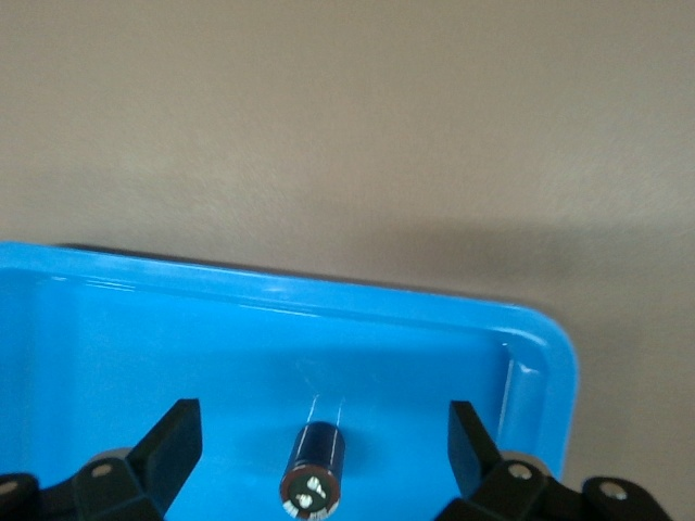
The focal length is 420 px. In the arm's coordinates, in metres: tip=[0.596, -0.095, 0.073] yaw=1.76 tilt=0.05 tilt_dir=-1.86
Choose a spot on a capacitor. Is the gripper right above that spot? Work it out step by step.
Capacitor: at (310, 485)
Where the gripper would land: (339, 363)
Gap right in the picture ≈ -0.012 m
Gap up in the picture ≈ -0.048 m
Picture right, in the arm's axes = (cos(yaw), sin(yaw)) = (cos(1.76), sin(1.76)) = (-0.188, 0.982)
Picture up, in the arm's axes = (-sin(yaw), cos(yaw)) = (-0.982, -0.188)
Move = gap right × picture right + gap up × picture up = -0.012 × (-0.188, 0.982) + (-0.048) × (-0.982, -0.188) = (0.049, -0.003) m
Goal = tip + move = (0.596, -0.095) + (0.049, -0.003) = (0.645, -0.098) m
Length of the move = √(0.049² + (-0.003)²) = 0.049 m
Lined up (within 0.02 m)? 0.049 ≥ 0.02, so no
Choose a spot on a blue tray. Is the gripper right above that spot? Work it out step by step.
Blue tray: at (112, 337)
Where the gripper would land: (339, 363)
Gap right in the picture ≈ -0.135 m
Gap up in the picture ≈ 0.017 m
Picture right, in the arm's axes = (cos(yaw), sin(yaw)) = (cos(1.76), sin(1.76)) = (-0.188, 0.982)
Picture up, in the arm's axes = (-sin(yaw), cos(yaw)) = (-0.982, -0.188)
Move = gap right × picture right + gap up × picture up = -0.135 × (-0.188, 0.982) + 0.017 × (-0.982, -0.188) = (0.009, -0.136) m
Goal = tip + move = (0.596, -0.095) + (0.009, -0.136) = (0.605, -0.231) m
Length of the move = √(0.009² + (-0.136)²) = 0.136 m
Lined up (within 0.02 m)? 0.136 ≥ 0.02, so no
